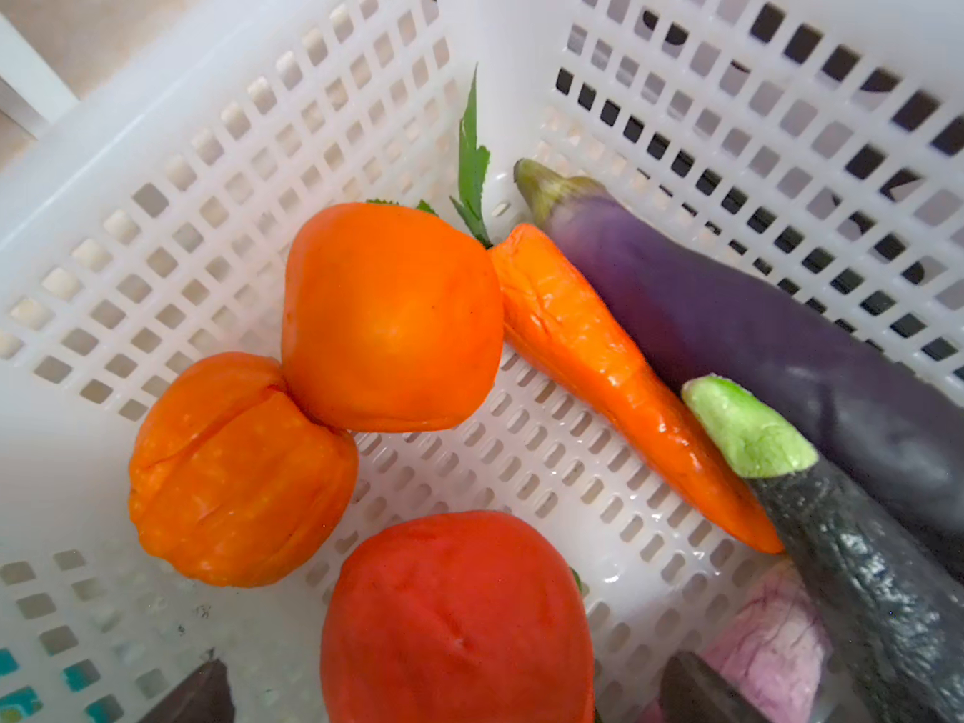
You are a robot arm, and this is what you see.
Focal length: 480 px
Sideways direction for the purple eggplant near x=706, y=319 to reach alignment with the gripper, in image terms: left.
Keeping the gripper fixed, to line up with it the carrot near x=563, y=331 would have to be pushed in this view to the left.
